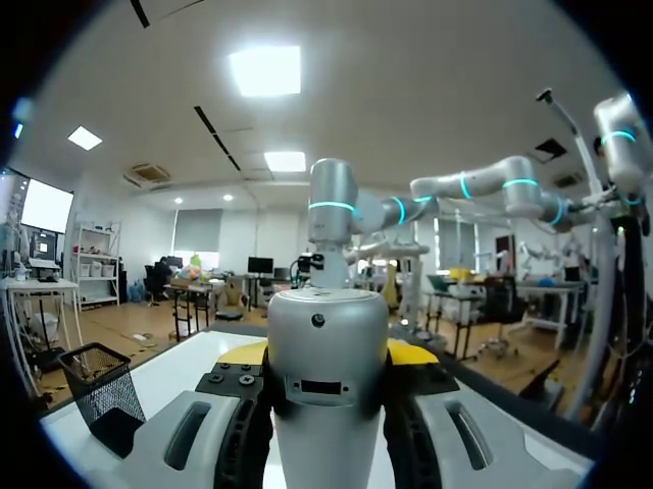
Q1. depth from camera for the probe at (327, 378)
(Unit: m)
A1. 0.07

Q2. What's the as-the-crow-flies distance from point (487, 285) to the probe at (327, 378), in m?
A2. 2.79

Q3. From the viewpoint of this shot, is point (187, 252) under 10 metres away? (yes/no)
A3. Yes.

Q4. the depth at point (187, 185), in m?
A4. 3.57

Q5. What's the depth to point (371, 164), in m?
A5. 3.25

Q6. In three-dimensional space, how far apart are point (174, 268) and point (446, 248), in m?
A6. 6.79

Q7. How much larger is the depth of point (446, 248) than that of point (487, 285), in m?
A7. 2.77

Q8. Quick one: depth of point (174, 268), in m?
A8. 4.34

